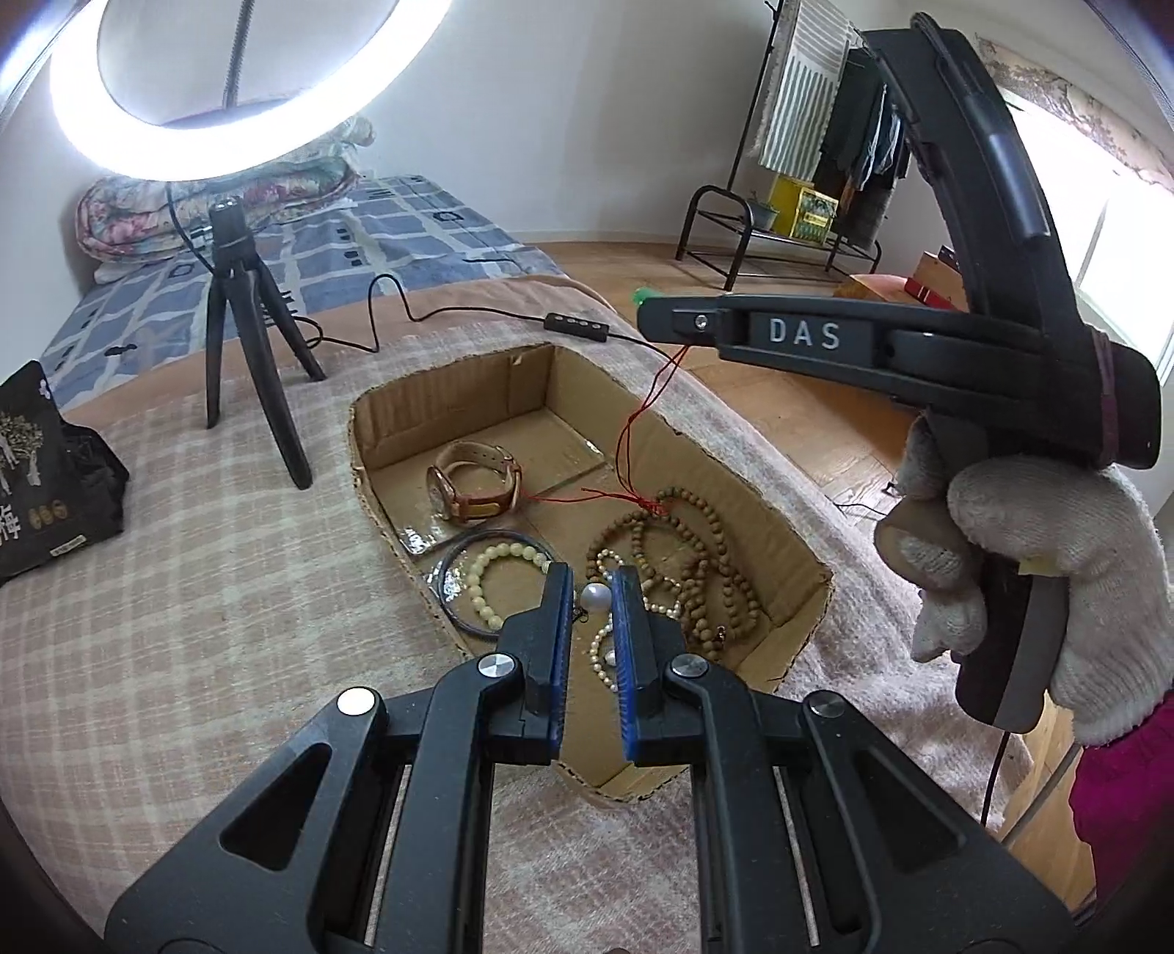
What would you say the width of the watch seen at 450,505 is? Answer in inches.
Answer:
2.3 inches
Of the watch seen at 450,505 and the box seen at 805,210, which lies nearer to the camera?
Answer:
the watch
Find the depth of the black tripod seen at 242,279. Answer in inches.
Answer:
8.3 inches
